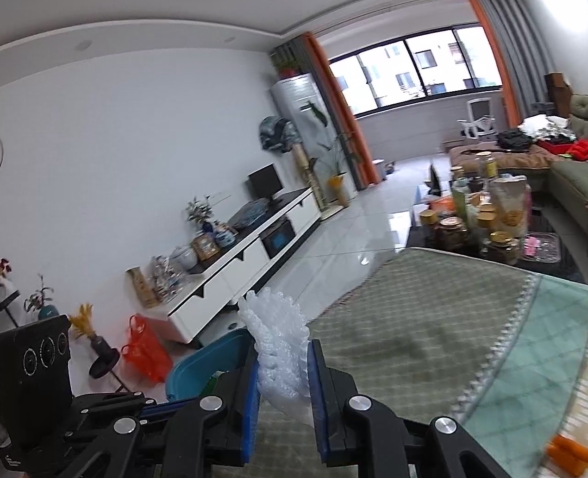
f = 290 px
Using depth, how far is the bin at <195, 366> from the jars at <486, 219>?
approximately 0.93m

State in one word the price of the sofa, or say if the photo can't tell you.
Unknown

Depth to the jars at <486, 219>, please.
approximately 0.78m

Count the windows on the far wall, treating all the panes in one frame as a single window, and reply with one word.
One

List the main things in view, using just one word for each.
Gripper, table, tablecloth, jars, cabinet, curtains, window, sofa, bag, bin, plants

The bin at <195, 366> is how far from the camera?
approximately 0.48m

Is the spot at <512, 296> less than 0.1m from the camera?
no

